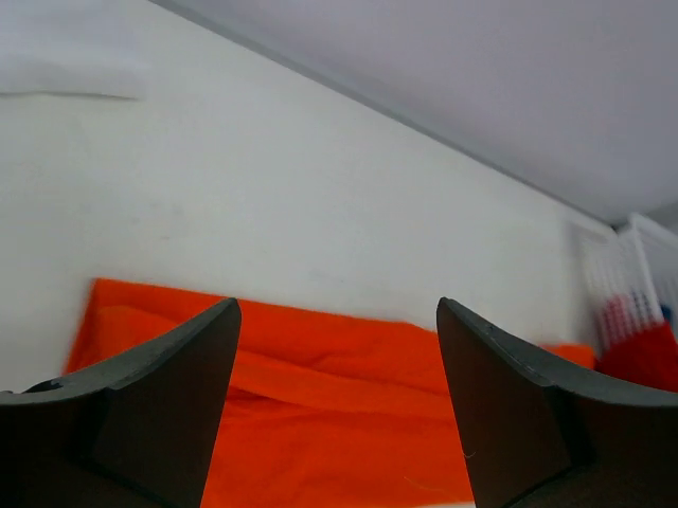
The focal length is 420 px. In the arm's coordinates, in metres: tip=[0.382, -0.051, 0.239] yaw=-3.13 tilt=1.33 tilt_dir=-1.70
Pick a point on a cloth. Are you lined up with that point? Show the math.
Cloth: pixel (337, 420)
Spot straight below the gripper: (193, 379)
Gap right in the picture: about 0.133 m
Gap up in the picture: about -0.028 m
Picture right, in the arm's axes = (cos(yaw), sin(yaw)) = (cos(-3.13), sin(-3.13)) = (-1.000, -0.012)
Picture up, in the arm's axes = (-sin(yaw), cos(yaw)) = (0.012, -1.000)
Move = gap right * picture right + gap up * picture up = 0.133 * (-1.000, -0.012) + (-0.028) * (0.012, -1.000) = (-0.133, 0.026) m
Target = tip + move = (0.382, -0.051) + (-0.133, 0.026) = (0.249, -0.025) m
Length of the move = sqrt((-0.133)^2 + 0.026^2) = 0.136 m
Lined up (within 0.02 m)? 0.136 >= 0.02, so no
